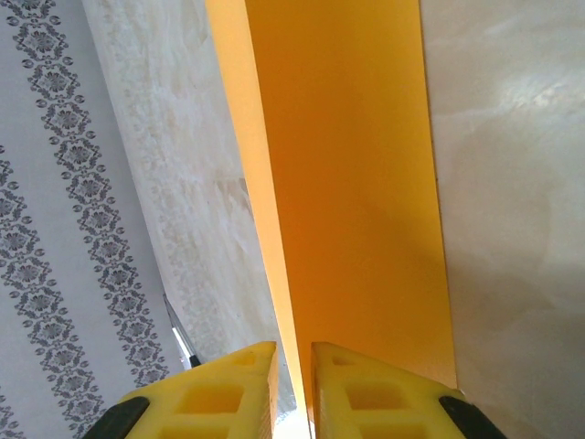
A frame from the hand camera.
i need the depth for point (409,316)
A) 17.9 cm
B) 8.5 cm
B
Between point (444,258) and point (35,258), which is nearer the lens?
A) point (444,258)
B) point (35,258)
A
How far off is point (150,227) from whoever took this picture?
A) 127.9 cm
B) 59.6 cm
B
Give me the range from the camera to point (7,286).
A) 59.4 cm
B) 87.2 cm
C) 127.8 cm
A
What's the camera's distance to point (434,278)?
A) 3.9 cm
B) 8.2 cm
B
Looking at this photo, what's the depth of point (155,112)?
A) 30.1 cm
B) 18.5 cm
A
